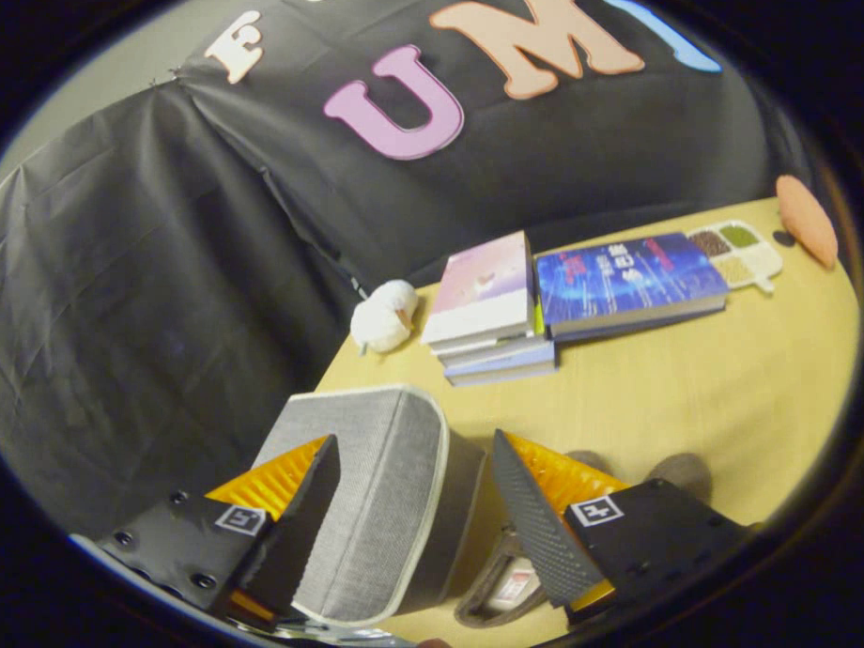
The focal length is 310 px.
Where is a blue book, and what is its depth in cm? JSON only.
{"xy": [621, 287], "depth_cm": 35.1}
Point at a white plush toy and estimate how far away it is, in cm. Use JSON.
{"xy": [383, 325], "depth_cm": 62.5}
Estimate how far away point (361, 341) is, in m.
0.648
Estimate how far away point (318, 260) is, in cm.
96.0
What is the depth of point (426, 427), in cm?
26.0
